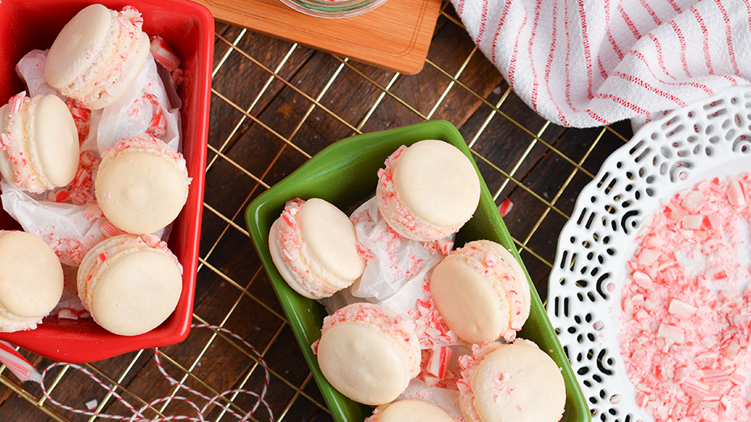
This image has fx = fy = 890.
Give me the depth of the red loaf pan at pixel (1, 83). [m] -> 0.348 m
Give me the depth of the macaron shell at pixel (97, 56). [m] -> 0.332 m
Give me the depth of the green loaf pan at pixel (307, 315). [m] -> 0.371 m
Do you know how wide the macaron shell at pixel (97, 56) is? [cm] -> 3.7 cm
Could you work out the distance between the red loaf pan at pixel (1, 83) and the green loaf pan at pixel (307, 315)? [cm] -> 15.2 cm
